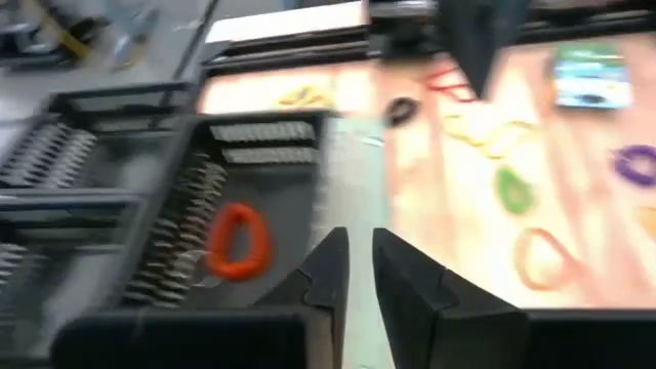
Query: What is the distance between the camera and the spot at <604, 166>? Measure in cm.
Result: 39.1cm.
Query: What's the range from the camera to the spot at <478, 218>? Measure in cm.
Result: 38.6cm.
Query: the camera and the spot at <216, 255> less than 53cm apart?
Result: Yep.
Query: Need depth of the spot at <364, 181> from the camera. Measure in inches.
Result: 10.1in.
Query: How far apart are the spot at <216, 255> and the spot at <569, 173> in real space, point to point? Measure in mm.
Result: 405mm.
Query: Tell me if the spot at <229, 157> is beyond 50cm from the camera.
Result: Nope.
